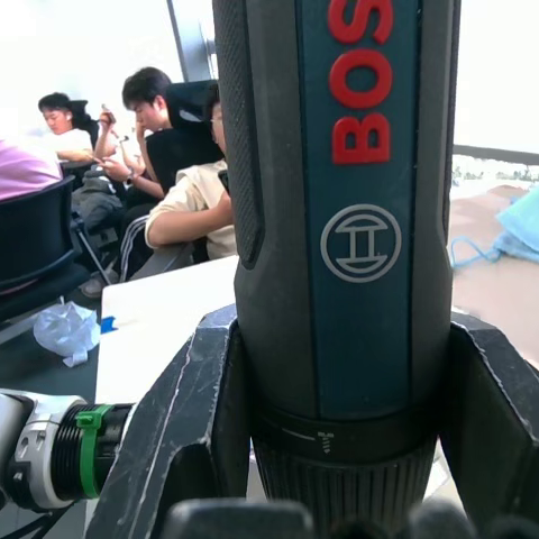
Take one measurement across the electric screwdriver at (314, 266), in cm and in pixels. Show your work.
True size: about 3.3 cm
Edge pixels: (239, 266), (449, 266)
Apparent size = 449 - 239 = 210 px
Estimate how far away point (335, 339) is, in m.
0.067
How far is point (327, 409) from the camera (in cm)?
7.1
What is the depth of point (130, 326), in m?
0.541
